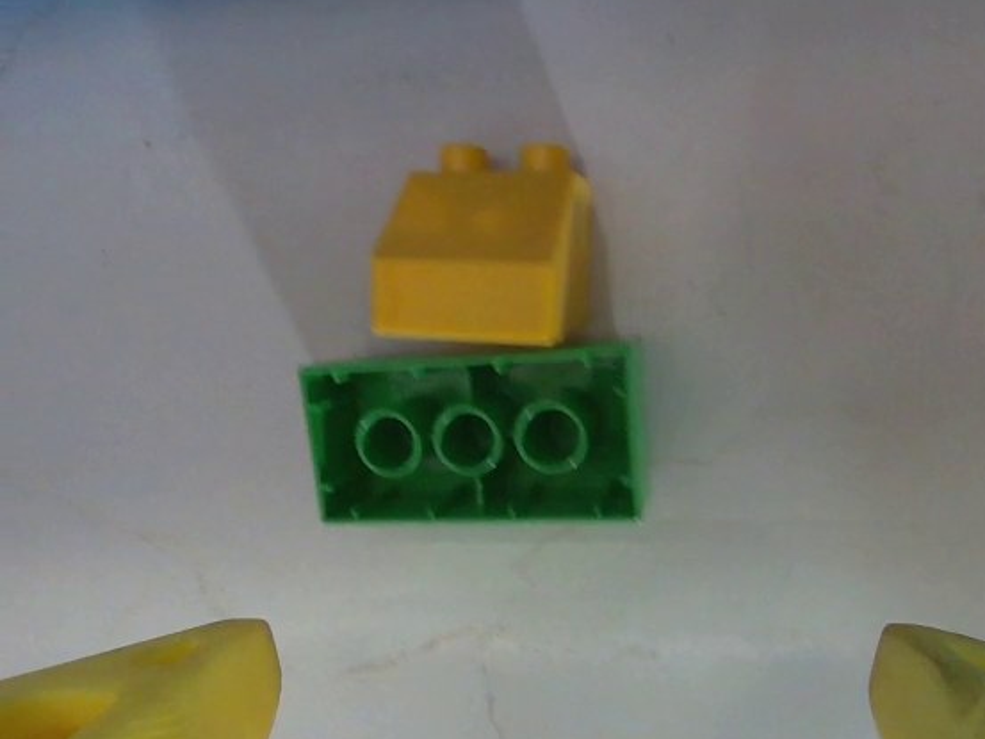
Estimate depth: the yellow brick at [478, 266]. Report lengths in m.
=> around 0.113 m
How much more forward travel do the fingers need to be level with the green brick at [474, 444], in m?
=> around 0.048 m
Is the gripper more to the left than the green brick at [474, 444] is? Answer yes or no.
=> no
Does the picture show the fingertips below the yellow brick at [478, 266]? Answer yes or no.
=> yes
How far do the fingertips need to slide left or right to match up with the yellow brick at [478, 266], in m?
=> left: 0.016 m
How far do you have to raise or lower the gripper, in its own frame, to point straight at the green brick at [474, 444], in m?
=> up: 0.005 m
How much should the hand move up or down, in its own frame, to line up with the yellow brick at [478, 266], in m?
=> up: 0.042 m
